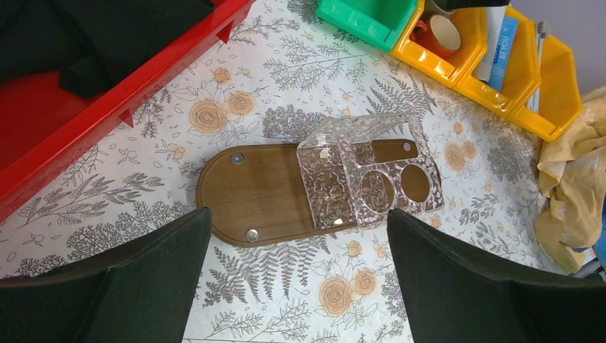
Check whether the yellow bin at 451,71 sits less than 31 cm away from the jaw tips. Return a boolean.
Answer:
false
